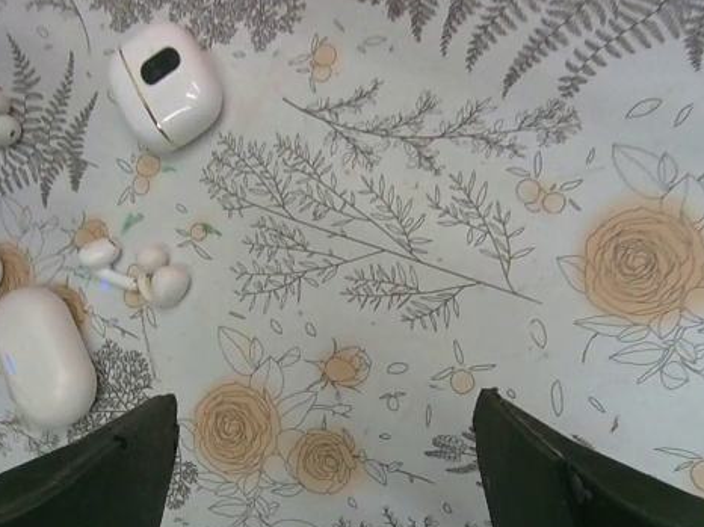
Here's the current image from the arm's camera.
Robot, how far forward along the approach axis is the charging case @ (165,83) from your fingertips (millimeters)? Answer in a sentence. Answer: In the gripper's forward direction, the gap from the tips to the charging case @ (165,83) measures 158 mm.
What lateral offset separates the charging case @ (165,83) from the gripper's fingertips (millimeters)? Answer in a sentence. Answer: Lining my fingers up with the charging case @ (165,83) takes a sideways move of 69 mm to the left.
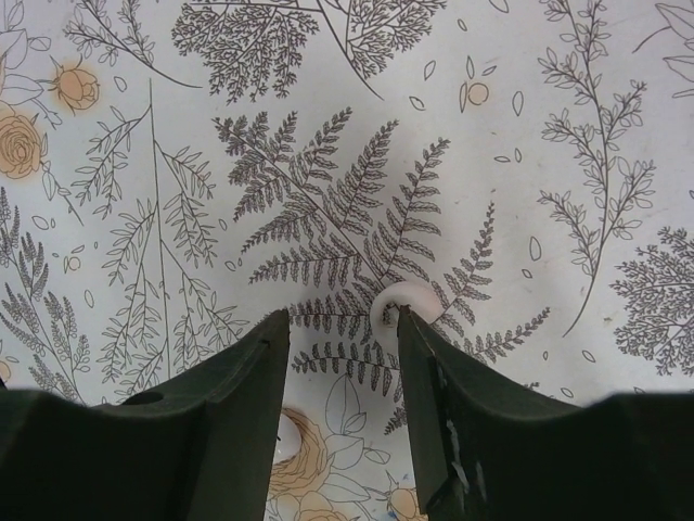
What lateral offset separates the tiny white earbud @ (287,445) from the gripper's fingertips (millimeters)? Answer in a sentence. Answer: Lining my fingers up with the tiny white earbud @ (287,445) takes a sideways move of 22 mm to the left.
